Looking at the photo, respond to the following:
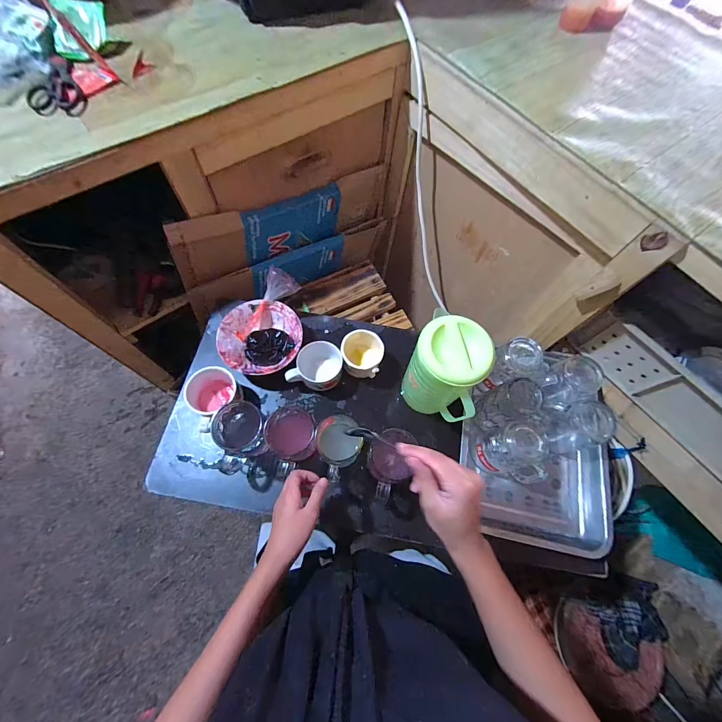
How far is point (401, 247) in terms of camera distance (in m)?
0.99

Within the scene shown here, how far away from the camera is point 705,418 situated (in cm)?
62.1

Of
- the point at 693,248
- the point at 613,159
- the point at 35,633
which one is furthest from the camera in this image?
the point at 35,633

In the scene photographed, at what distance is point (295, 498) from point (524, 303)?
64.2 cm

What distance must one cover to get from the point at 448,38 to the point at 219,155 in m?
0.49

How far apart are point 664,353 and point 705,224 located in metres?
0.23

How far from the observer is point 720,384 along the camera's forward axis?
67.4 centimetres

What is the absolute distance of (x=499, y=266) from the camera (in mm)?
759

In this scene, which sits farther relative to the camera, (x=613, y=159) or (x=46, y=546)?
(x=46, y=546)

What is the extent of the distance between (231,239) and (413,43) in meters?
0.50

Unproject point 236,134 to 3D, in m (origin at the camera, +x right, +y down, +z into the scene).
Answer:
(-0.209, -0.380, 0.558)

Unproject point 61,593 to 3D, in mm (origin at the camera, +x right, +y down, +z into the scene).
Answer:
(-1002, 778, 1115)

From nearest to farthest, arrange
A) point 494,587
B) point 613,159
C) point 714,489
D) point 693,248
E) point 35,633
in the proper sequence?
point 494,587 < point 693,248 < point 613,159 < point 714,489 < point 35,633

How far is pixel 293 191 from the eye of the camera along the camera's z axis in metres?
0.70

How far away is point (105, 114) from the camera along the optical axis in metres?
0.49

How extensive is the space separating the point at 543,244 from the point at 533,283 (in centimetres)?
9.1

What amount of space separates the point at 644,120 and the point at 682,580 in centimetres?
128.4

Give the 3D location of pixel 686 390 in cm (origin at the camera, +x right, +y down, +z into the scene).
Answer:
(59.7, 5.4, 61.1)

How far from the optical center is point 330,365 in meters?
0.67

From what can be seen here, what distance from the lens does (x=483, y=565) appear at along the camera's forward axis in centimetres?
33.9

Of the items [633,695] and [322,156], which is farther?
[633,695]

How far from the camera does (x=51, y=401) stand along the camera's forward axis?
1.29 m

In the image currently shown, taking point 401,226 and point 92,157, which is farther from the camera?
point 401,226
